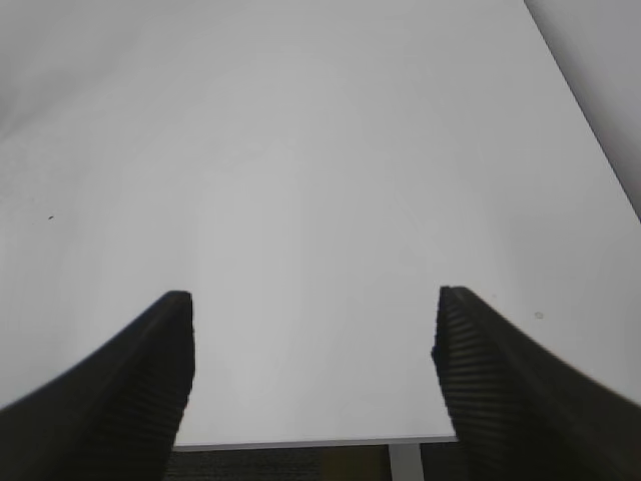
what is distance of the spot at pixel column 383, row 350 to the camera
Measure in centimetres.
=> 36.5
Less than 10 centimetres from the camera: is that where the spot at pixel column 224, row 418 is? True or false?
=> False
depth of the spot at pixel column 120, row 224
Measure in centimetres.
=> 42.2
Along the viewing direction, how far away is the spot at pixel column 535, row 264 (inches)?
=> 16.4
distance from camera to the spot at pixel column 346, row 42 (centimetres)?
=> 59.5
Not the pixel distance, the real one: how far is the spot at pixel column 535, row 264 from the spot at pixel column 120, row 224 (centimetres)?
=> 35.4
